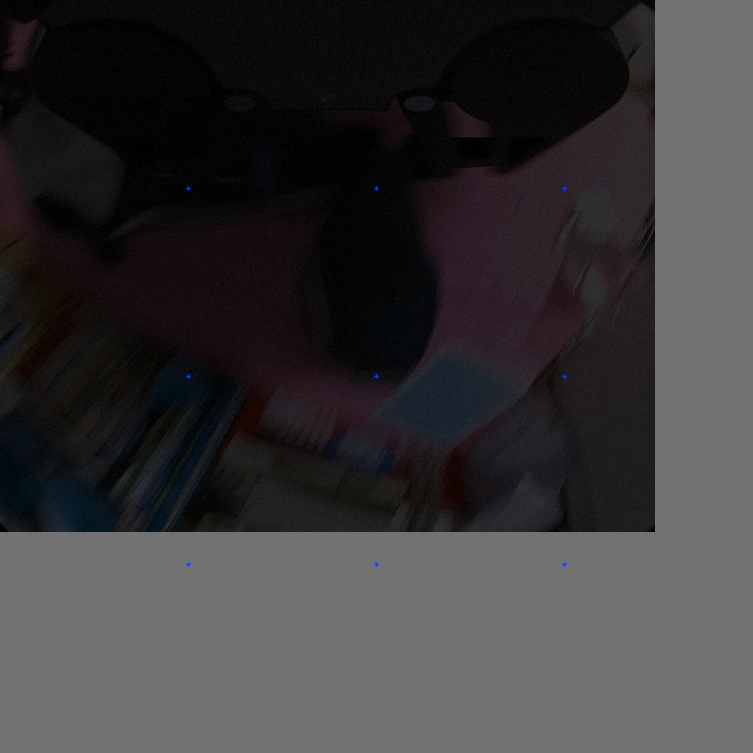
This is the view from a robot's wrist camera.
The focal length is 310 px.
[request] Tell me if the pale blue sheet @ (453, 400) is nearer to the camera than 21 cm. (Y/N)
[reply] N.
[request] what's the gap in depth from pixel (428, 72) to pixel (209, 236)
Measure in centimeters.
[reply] 24.9
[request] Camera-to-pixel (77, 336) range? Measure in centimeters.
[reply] 36.1
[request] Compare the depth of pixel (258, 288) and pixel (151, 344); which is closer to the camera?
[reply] pixel (258, 288)
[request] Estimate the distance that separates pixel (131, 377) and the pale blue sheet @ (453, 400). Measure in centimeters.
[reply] 44.6
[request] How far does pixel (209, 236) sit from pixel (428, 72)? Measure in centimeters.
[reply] 28.8
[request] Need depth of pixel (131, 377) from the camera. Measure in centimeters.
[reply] 35.2
